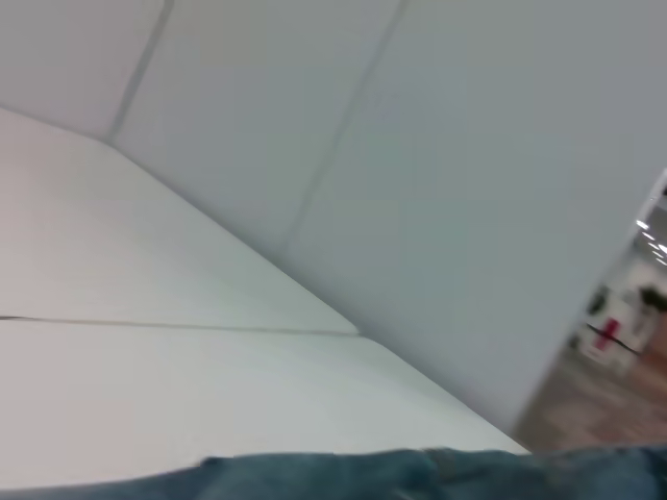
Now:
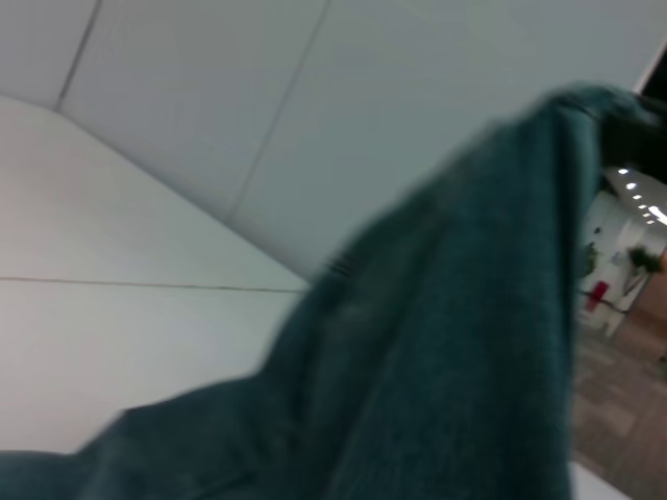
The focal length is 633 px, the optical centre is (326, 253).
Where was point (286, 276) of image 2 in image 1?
[331, 316]
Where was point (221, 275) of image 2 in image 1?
[276, 315]
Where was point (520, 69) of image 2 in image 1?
[566, 132]
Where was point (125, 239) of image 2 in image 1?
[190, 277]
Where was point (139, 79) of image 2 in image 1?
[193, 118]
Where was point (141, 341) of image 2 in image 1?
[221, 382]
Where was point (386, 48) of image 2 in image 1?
[435, 104]
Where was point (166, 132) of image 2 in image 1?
[217, 170]
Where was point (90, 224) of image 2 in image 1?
[159, 263]
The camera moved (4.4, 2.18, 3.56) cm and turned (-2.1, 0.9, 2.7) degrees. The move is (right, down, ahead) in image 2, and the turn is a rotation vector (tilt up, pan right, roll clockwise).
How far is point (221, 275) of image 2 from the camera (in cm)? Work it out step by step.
In image 1: (276, 315)
Lens distortion: small
Without the rotation = (276, 315) rotated by (2.1, -0.9, -2.7) degrees = (269, 294)
Shift in x = 269 - 221 = 48 px
Pixels from centre = 269 - 326 = -57 px
Depth = (focal length * move right - pixels from centre * move ahead) / shift = (633 * 4.4 - (-57) * 3.56) / 48 = (2785.2 - (-202.92)) / 48 = 2988.12 / 48 = 62.3 cm
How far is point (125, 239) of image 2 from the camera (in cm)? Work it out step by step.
In image 1: (190, 277)
Lens distortion: small
Without the rotation = (190, 277) rotated by (2.1, -0.9, -2.7) degrees = (180, 260)
Shift in x = 180 - 125 = 55 px
Pixels from centre = 180 - 326 = -146 px
Depth = (focal length * move right - pixels from centre * move ahead) / shift = (633 * 4.4 - (-146) * 3.56) / 55 = (2785.2 - (-519.76)) / 55 = 3304.96 / 55 = 60.1 cm
